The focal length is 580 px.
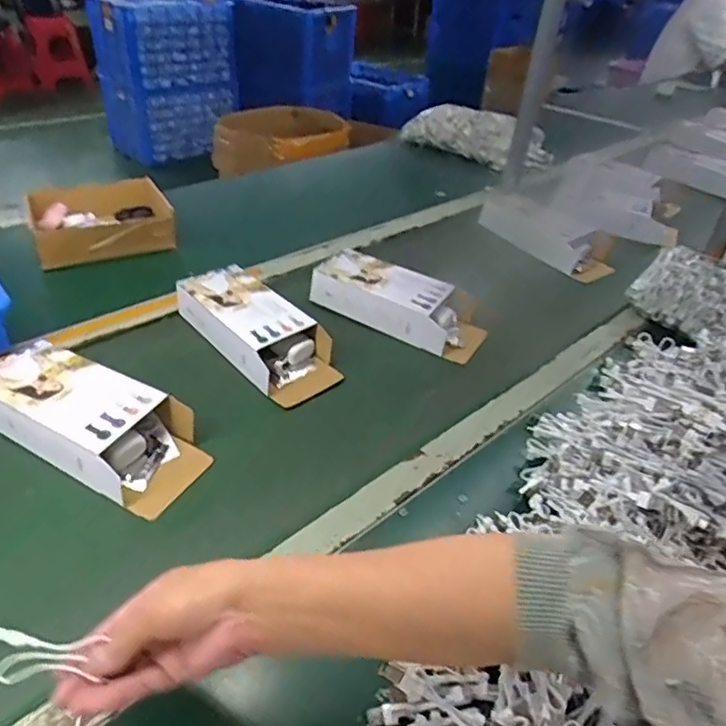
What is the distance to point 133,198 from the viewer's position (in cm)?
102.2

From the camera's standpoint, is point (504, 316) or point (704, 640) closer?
point (704, 640)

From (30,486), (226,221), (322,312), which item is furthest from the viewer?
(226,221)

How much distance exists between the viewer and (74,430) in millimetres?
567

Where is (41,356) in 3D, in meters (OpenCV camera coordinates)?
(-0.358, -0.007, 0.646)

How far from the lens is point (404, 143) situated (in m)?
1.527

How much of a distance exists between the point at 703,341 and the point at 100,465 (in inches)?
28.11

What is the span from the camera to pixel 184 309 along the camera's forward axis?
794 mm

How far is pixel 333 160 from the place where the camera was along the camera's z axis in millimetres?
1314

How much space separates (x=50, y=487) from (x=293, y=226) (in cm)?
85.7

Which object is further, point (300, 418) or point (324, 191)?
point (324, 191)

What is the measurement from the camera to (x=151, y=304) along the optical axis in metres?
0.800

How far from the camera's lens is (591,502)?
0.518m

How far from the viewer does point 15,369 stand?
2.046 ft

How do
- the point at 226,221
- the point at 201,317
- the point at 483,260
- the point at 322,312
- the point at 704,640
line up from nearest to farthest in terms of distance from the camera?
the point at 704,640
the point at 201,317
the point at 322,312
the point at 483,260
the point at 226,221

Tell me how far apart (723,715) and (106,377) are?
59.2 cm

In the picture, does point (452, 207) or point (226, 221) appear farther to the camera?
point (226, 221)

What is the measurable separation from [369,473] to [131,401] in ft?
1.294

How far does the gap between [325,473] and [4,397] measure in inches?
17.51

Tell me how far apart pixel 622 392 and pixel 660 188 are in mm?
908

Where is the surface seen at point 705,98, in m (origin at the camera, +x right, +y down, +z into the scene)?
(1.214, -0.935, 2.055)

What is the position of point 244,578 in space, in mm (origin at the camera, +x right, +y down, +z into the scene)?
(-70, 128, 345)

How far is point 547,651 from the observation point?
1.121ft
